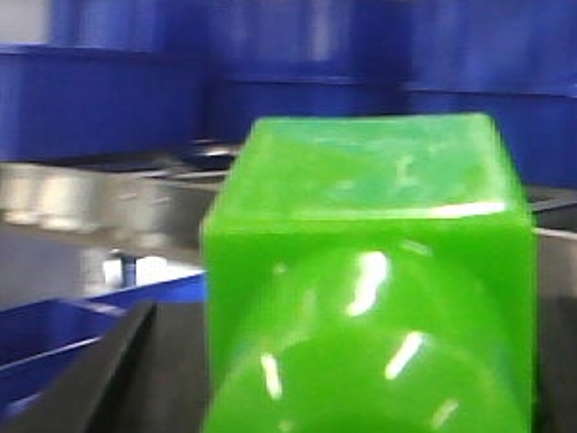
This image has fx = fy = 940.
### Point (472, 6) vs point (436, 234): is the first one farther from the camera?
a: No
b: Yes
b: Yes

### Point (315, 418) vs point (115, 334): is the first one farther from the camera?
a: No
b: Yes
a: No

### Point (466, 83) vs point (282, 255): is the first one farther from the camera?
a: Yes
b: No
a: Yes

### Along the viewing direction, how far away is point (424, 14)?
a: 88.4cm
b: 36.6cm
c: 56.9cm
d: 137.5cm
d: 137.5cm

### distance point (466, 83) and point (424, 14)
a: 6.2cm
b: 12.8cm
b: 12.8cm

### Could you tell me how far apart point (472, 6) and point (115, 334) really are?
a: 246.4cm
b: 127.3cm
b: 127.3cm

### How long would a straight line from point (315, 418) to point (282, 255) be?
1.7cm

